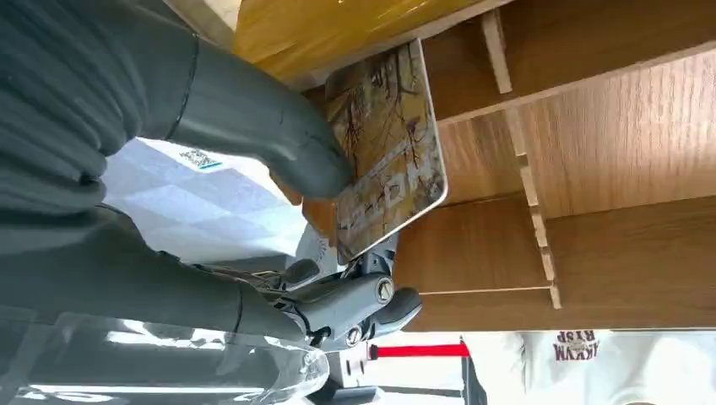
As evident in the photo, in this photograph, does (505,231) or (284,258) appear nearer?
(505,231)

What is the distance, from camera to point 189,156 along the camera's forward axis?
25.8cm

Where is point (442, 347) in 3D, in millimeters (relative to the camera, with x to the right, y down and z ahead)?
(343, 580, 1484)

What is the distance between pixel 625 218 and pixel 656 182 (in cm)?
2.4

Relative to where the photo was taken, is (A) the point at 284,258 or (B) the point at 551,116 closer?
(B) the point at 551,116

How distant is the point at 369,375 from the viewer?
4.549ft

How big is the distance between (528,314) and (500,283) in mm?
30

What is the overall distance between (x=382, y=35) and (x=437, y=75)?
0.115 ft

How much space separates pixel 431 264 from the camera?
210mm

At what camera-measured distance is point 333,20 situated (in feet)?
0.41

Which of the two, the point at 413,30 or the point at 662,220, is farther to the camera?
the point at 662,220

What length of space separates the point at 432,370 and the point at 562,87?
3.50 meters

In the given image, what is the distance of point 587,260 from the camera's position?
0.645 feet

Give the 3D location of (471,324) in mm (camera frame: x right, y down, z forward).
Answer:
(65, 69, 211)

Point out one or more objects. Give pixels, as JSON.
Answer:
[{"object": "patterned card", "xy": [387, 152]}]

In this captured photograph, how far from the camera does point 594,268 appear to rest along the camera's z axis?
193mm

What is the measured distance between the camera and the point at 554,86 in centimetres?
11.5

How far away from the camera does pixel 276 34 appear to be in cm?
14.1
